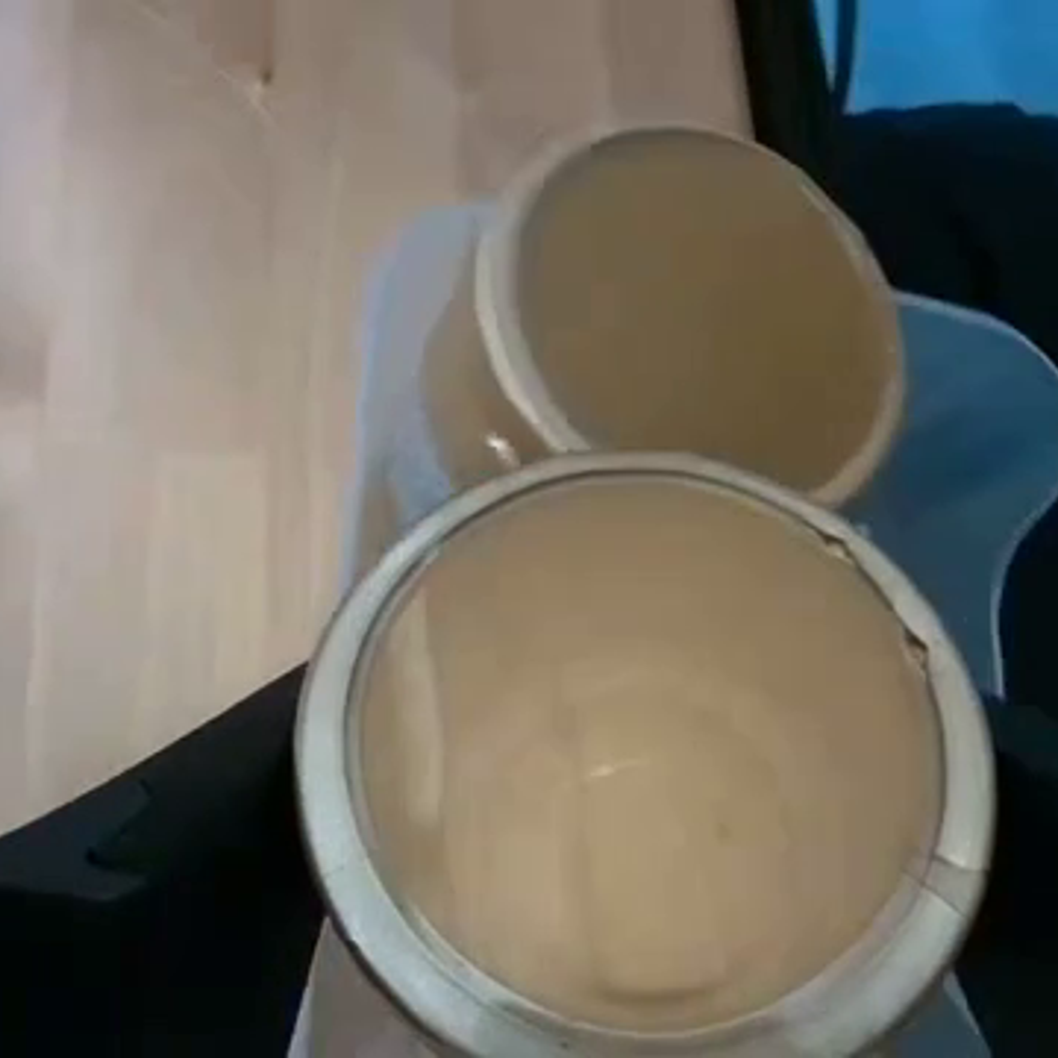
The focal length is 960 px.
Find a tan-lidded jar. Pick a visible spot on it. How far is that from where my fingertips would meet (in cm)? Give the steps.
Where the fingertips would meet: pixel (593, 706), depth ≈ 11.0 cm
Tan-lidded jar: pixel (645, 762), depth ≈ 8.4 cm
Ahead = object depth - fingertip depth = 8.4 - 11.0 = -2.6 cm
Right of the fingertips ≈ 0.2 cm
Down from the fingertips ≈ 0.1 cm
Straight-line distance = √(ahead² + right² + down²) = √((-2.6)² + 0.2² + 0.1²) = 2.6 cm
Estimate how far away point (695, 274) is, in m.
0.12
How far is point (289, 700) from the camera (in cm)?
9.0
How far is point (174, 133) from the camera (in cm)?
22.7
